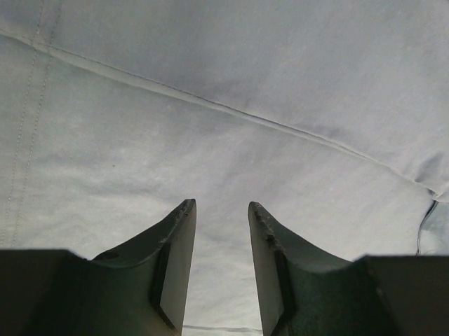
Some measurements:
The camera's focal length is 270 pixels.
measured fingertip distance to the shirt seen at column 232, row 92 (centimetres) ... 7.1
